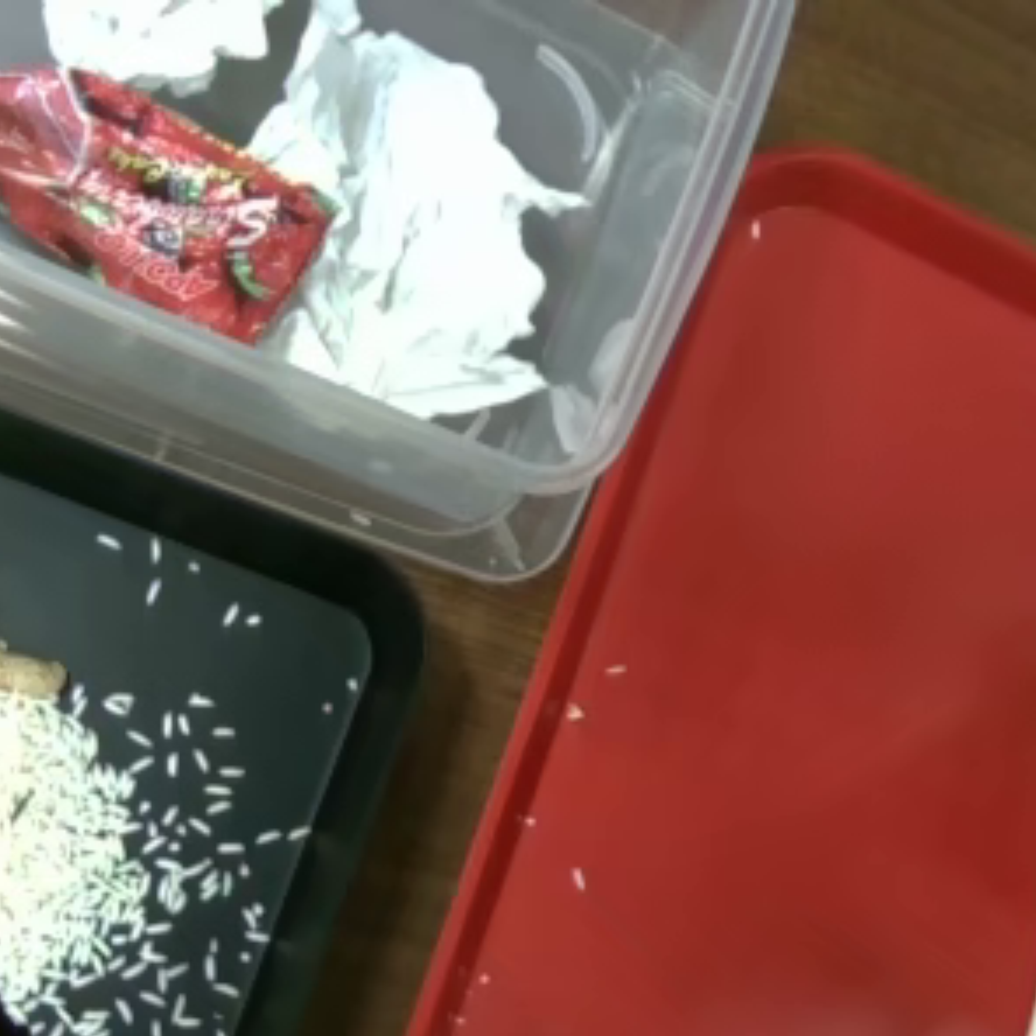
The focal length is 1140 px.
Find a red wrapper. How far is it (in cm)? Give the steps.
Position in the image: (138, 194)
Edge pixels: (15, 219), (95, 76)
Apparent span = √((95 − 15)² + (219 − 76)²) = 164 px
True span ≈ 4.5 cm
Distance from the camera = focal length × true span / apparent span = 1140 × 4.5 / 164 = 31.3 cm
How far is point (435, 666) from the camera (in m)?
0.33
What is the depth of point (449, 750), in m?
0.33
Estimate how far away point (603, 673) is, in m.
0.34
